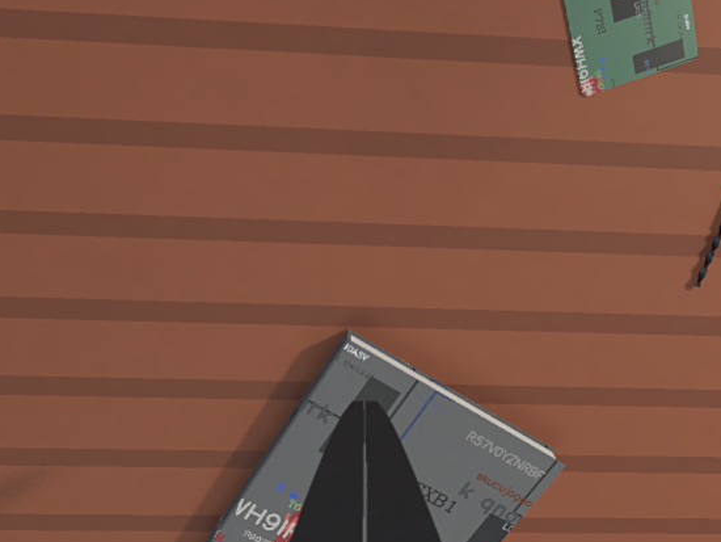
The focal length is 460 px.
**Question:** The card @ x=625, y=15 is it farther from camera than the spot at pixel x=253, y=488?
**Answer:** no

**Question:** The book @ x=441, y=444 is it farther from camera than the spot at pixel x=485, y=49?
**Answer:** yes

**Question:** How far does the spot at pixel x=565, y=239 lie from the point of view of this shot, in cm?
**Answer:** Its depth is about 22.6 cm.

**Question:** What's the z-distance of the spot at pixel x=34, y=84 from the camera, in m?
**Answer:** It's 0.206 m away.

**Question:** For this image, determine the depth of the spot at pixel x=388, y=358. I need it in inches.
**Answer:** Estimated at 9.4 in.

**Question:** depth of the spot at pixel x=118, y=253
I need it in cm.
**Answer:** It's about 22.6 cm away.

